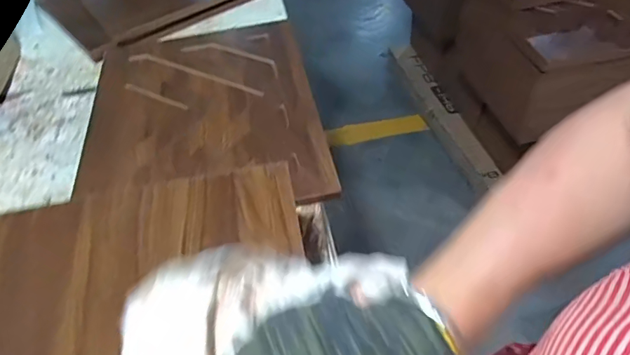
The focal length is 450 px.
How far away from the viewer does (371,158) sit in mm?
1858

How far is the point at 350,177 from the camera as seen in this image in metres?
1.77

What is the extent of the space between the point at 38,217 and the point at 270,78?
0.40 m

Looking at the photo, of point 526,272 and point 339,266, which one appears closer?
point 526,272

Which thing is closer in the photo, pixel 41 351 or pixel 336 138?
pixel 41 351

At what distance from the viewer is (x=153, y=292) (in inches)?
13.49

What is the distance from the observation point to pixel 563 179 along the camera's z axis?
28.6cm

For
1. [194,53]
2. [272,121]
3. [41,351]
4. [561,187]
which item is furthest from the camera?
[194,53]

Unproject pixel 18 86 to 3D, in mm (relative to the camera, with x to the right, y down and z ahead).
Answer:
(-529, -162, 808)

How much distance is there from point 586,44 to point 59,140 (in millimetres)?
1206

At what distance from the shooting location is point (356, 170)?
1.80 m

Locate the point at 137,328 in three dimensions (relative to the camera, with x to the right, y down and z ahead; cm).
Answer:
(-12.8, 10.9, 32.7)

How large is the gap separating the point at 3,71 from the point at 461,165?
4.988 ft

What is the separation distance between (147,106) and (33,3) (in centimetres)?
57.4

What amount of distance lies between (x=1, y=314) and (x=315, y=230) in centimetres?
30.2

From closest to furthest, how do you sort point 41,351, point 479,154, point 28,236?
point 41,351
point 28,236
point 479,154

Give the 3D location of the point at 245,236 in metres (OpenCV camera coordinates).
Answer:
(-0.060, 0.051, 0.391)

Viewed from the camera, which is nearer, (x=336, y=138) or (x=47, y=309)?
(x=47, y=309)

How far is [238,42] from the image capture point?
79.7 centimetres

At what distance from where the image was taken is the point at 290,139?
2.028 ft

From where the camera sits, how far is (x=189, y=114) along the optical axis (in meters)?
0.67

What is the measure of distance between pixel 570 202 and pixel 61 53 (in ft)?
3.05

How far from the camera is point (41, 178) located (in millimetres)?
618
